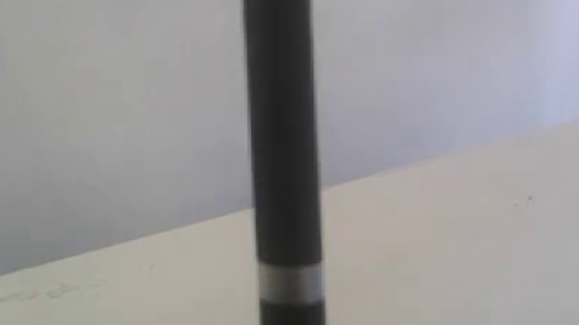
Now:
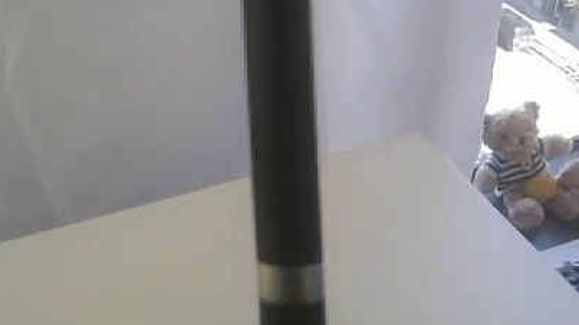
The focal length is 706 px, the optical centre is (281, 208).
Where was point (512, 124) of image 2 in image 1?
out of view
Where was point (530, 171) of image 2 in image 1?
out of view
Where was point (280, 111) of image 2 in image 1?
moved
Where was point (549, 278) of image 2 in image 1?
out of view
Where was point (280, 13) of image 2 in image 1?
moved
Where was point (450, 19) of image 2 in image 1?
out of view
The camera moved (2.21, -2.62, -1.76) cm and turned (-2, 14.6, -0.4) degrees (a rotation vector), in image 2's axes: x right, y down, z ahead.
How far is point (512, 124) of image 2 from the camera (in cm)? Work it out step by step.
In image 1: out of view, so can't triangulate
Estimated depth ~ 131.6 cm
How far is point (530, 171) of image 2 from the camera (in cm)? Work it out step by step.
In image 1: out of view, so can't triangulate
Estimated depth ~ 132.4 cm
